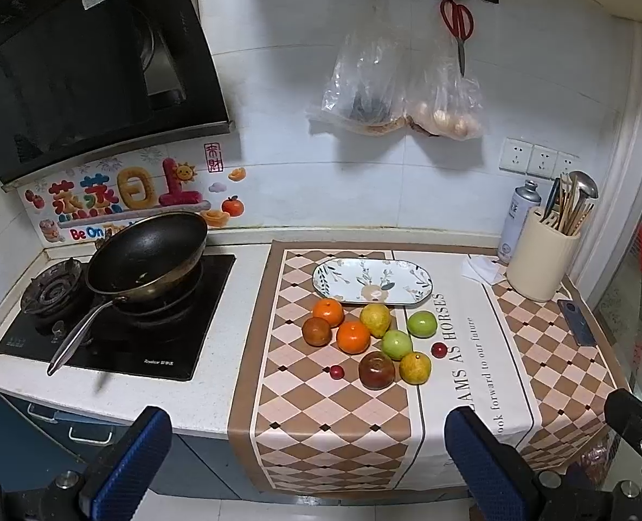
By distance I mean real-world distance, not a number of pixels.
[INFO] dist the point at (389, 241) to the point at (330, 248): 16.8 centimeters
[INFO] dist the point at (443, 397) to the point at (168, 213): 84.3 centimeters
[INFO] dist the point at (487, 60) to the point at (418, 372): 70.9 centimeters
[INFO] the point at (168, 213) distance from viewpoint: 88.4 centimeters
